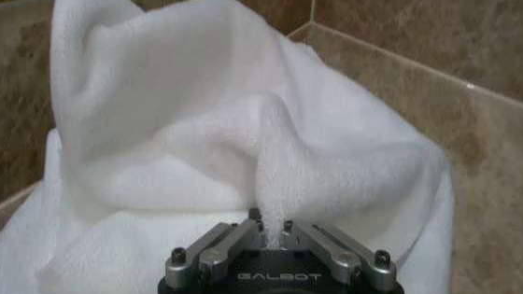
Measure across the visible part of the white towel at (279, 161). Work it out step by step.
Real size: about 27.4 cm
Edges: (47, 153), (448, 167)
Apparent size = sqrt((448 - 47)^2 + (167 - 153)^2) = 401 px
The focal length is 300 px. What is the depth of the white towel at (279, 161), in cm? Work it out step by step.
Depth = focal length * real size / apparent size = 300 * 27.4 / 401 = 20.5 cm
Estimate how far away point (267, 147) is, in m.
0.18
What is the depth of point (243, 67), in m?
0.25
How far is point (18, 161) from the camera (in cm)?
23.7
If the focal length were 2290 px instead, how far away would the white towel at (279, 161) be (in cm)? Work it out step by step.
Depth = focal length * real size / apparent size = 2290 * 27.4 / 401 = 156.5 cm
